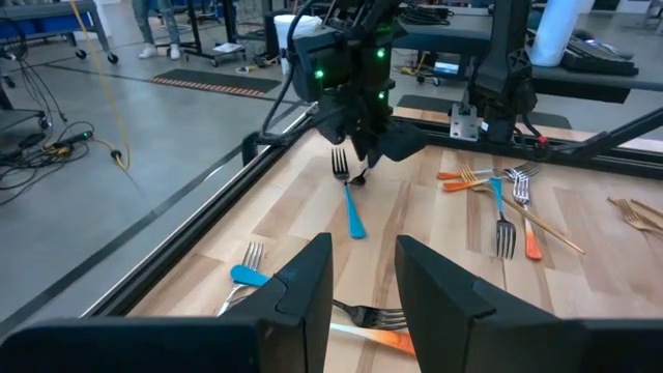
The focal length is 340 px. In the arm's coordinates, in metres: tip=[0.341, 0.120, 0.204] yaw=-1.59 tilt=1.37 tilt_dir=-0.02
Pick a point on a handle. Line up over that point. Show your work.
Handle: pixel (355, 227)
Going straight down, the gripper lands: below the image
Offset right in the image ≈ 0.017 m
Offset up in the image ≈ 0.265 m
Image right, in the arm's axes = (cos(yaw), sin(yaw)) = (cos(-1.59), sin(-1.59)) = (-0.019, -1.000)
Image up, in the arm's axes = (-sin(yaw), cos(yaw)) = (1.000, -0.019)
Move = offset right × image right + offset up × image up = 0.017 × (-0.019, -1.000) + 0.265 × (1.000, -0.019) = (0.265, -0.022) m
Goal = tip + move = (0.341, 0.120) + (0.265, -0.022) = (0.606, 0.098) m
Length of the move = √(0.265² + (-0.022)²) = 0.266 m
Lined up before the move (within 0.02 m)? 0.266 ≥ 0.02, so no
